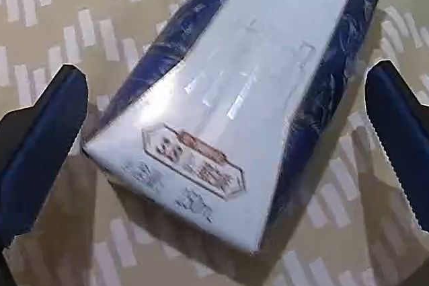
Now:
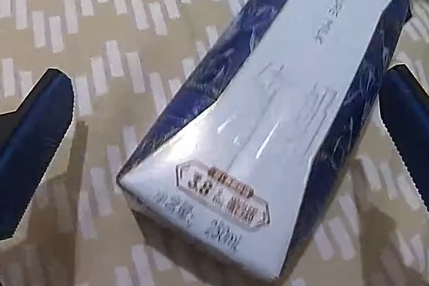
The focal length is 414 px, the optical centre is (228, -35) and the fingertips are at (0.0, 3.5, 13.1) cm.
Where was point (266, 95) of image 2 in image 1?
[237, 52]
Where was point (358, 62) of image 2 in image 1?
[338, 16]
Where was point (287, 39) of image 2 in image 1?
out of view
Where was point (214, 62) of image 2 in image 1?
[183, 20]
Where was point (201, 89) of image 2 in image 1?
[168, 47]
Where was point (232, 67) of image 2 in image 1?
[200, 23]
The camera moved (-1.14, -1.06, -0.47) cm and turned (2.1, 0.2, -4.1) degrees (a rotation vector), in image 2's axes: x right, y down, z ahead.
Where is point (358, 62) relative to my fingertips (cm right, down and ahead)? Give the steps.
Match in image 1: (338, 16)
Lens distortion: too large to triangulate
Depth ~ 11.7 cm
Right of the camera ~ 3.9 cm
Down from the camera ~ 2.9 cm
Offset = (right, down, depth) - fingertips = (3.9, 2.9, 11.7) - (0.0, 3.5, 13.1) = (3.9, -0.6, -1.4) cm
Between the fingers? maybe
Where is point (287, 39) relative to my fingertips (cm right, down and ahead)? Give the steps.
Match in image 1: out of view, so can't triangulate
Depth ~ 12.0 cm
Right of the camera = (x - centre x) * depth / focal length = (287 - 228) * 12.0 / 414 = 1.7 cm
Down from the camera = (y - centre y) * depth / focal length = (39 - (-35)) * 12.0 / 414 = 2.1 cm
Offset = (right, down, depth) - fingertips = (1.7, 2.1, 12.0) - (0.0, 3.5, 13.1) = (1.7, -1.4, -1.1) cm
Between the fingers? maybe
